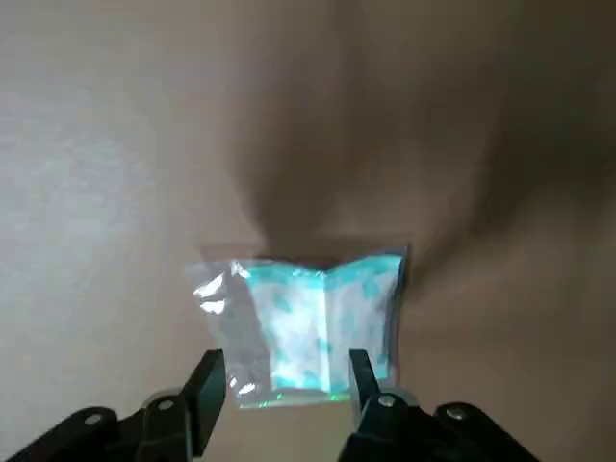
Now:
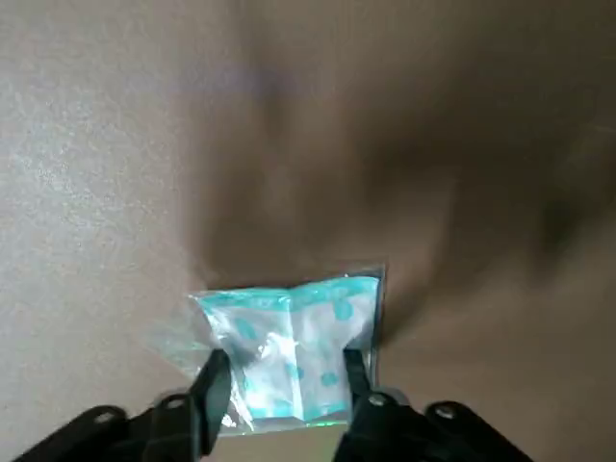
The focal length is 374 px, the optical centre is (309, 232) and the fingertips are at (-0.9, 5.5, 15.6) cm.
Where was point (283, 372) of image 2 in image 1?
[315, 346]
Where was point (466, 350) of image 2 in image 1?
[483, 324]
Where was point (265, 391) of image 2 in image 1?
[296, 362]
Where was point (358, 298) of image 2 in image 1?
[383, 278]
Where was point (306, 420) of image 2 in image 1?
[332, 392]
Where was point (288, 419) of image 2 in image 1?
[314, 390]
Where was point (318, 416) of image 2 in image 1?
[343, 388]
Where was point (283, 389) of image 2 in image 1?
[313, 362]
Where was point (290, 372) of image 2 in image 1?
[320, 346]
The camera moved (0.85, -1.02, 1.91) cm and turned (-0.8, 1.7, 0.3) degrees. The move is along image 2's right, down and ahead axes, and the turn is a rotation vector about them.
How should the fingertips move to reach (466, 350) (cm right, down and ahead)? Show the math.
Match in image 1: (483, 324)
Lens distortion: small
With the camera's turn undone = (483, 324) rotated by (0.8, -1.7, -0.3) degrees = (470, 316)
Disparity in y = 316 - 350 = -34 px
Pixels from centre = 316 - 232 = 84 px
Depth = (focal length * move down - pixels from centre * move ahead) / disparity = (374 * (-1.02) - 84 * 1.91) / (-34) = (-381.48 - 160.44) / (-34) = -541.92 / (-34) = 15.9 cm
Right of the camera = (x - centre x) * depth / focal length = (466 - 309) * 15.9 / 374 = 6.7 cm
Down from the camera = (y - centre y) * depth / focal length = (350 - 232) * 15.9 / 374 = 5.0 cm
Offset = (right, down, depth) - fingertips = (6.7, 5.0, 15.9) - (-0.9, 5.5, 15.6) = (7.6, -0.5, 0.3) cm
If I closed now, would that point be between the fingertips? no
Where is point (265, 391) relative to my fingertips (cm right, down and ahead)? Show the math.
Match in image 1: (296, 362)
Lens distortion: small
With the camera's turn undone = (296, 362) rotated by (0.8, -1.7, -0.3) degrees = (286, 356)
Disparity in y = 356 - 391 = -35 px
Pixels from centre = 356 - 232 = 124 px
Depth = (focal length * move down - pixels from centre * move ahead) / disparity = (374 * (-1.02) - 124 * 1.91) / (-35) = (-381.48 - 236.84) / (-35) = -618.32 / (-35) = 17.7 cm
Right of the camera = (x - centre x) * depth / focal length = (265 - 309) * 17.7 / 374 = -2.1 cm
Down from the camera = (y - centre y) * depth / focal length = (391 - 232) * 17.7 / 374 = 7.5 cm
Offset = (right, down, depth) - fingertips = (-2.1, 7.5, 17.7) - (-0.9, 5.5, 15.6) = (-1.2, 2.0, 2.1) cm
If I closed now, would that point be between the fingertips? no
